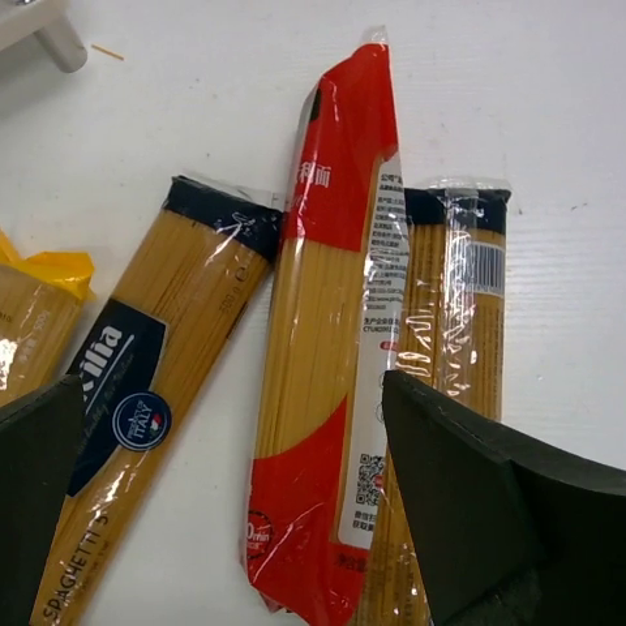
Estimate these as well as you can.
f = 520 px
Q: Are the gripper and the red-ended bag seen at x=333, y=260 aligned to within 3.8 centimetres? Write 1 for yes and 0 for no.
A: 0
Q: Give the horizontal offset in the image from the fingertips to the orange-brown pack seen at x=458, y=313. A rough figure will do.
A: 11 centimetres right
Q: Which direction and how far sideways to align the fingertips with the shelf leg seen at x=65, y=46? A rough figure will do.
A: 12 centimetres left
Q: If the end effector travels 20 centimetres straight along where it's pointed, does it stop short of the shelf leg seen at x=65, y=46? Write 1 for yes and 0 for no.
A: 1
